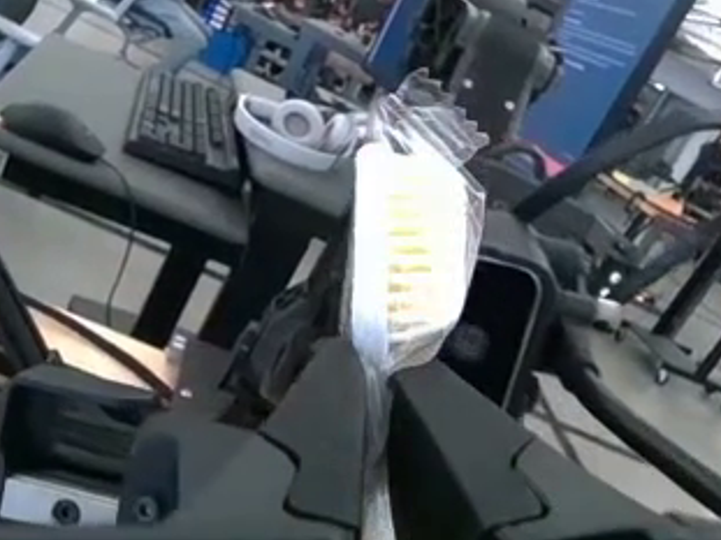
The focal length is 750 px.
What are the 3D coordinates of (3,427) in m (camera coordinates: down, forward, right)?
(0.036, 0.166, -0.081)

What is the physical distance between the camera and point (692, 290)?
513.5 cm

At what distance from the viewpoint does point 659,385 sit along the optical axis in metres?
4.584

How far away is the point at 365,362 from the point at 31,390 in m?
0.106

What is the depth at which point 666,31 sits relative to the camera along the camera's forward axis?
772 mm

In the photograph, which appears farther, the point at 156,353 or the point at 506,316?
the point at 156,353

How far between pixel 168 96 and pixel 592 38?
2.174 feet

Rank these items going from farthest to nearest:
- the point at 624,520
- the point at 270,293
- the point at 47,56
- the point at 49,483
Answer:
the point at 47,56 → the point at 270,293 → the point at 49,483 → the point at 624,520

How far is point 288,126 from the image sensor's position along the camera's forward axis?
3.378 ft

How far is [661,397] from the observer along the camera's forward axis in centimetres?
443.8

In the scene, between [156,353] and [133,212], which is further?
[133,212]

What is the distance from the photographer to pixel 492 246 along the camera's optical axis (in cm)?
17.8

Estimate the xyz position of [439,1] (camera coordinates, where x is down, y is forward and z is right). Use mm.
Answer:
(-153, 426, 44)

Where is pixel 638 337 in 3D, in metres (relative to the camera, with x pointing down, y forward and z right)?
(0.440, 5.164, 1.829)

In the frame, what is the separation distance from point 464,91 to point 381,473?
0.298m

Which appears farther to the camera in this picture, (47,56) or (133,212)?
(47,56)

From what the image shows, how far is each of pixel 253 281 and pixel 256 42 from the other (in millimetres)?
2992

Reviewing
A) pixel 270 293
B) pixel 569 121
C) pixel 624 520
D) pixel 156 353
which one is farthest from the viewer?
pixel 270 293

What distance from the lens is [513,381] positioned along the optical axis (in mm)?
185

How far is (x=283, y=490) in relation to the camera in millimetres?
64

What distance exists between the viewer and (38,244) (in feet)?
7.767

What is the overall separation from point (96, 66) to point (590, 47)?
78.1 centimetres

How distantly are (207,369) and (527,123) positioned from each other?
464 mm
